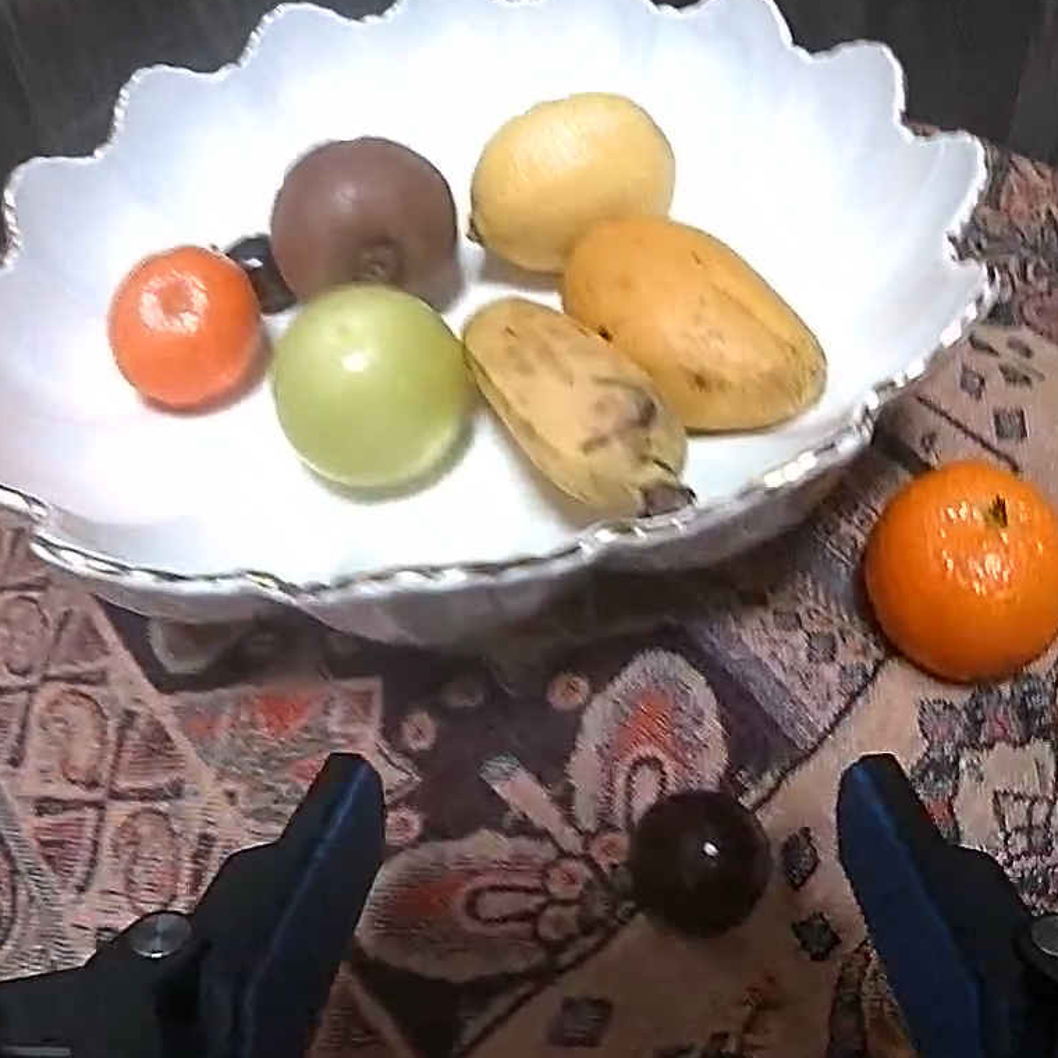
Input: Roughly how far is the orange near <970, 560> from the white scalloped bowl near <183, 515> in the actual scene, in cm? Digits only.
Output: 18.2
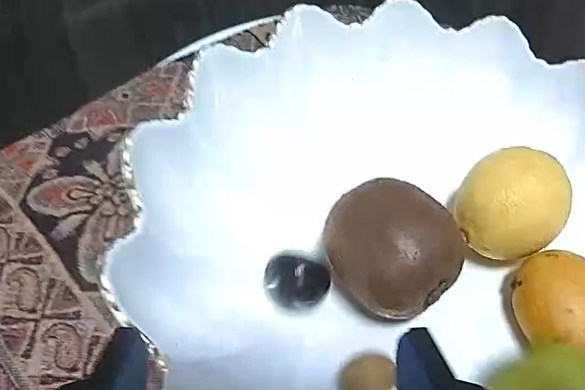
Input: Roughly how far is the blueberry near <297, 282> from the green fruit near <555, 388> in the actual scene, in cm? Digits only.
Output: 11.4
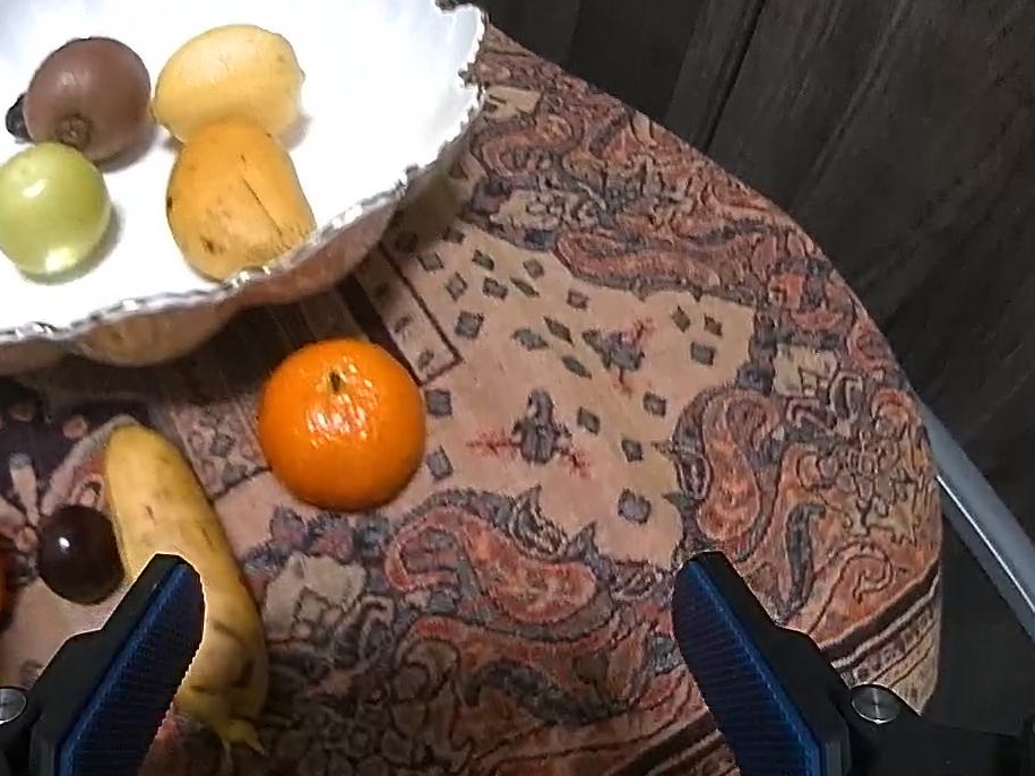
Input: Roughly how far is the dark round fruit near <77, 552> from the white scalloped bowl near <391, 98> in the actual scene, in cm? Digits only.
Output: 21.1
